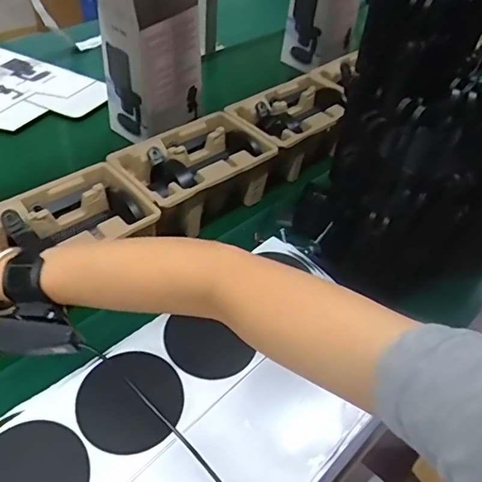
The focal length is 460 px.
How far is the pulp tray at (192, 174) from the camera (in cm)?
72.4
